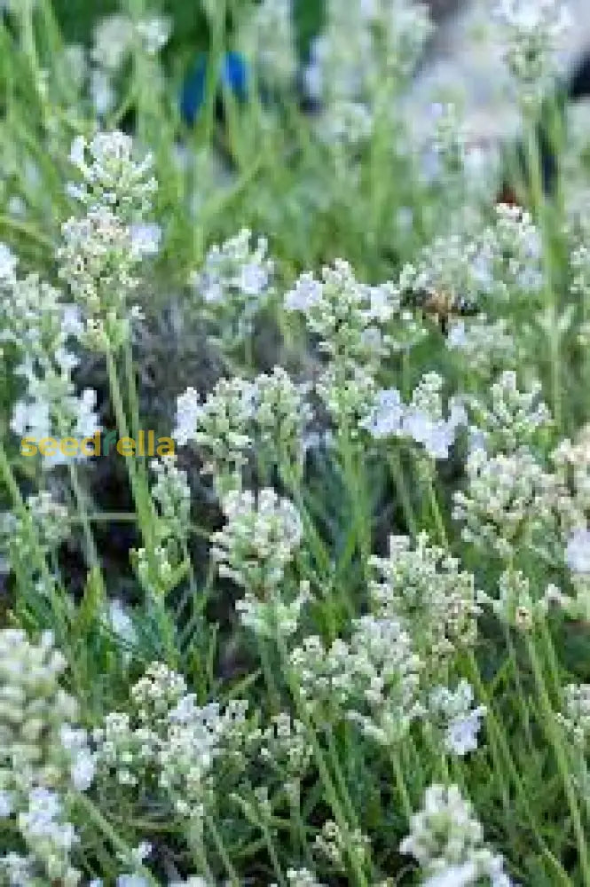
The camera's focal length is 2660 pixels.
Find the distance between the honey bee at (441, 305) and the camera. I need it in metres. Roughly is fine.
0.53
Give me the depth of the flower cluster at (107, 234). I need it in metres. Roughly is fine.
0.45
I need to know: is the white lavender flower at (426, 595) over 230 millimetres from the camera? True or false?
True
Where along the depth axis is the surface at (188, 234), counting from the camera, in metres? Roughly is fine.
0.63
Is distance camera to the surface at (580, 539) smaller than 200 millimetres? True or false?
False
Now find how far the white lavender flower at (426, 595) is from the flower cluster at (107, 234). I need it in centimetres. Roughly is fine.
8
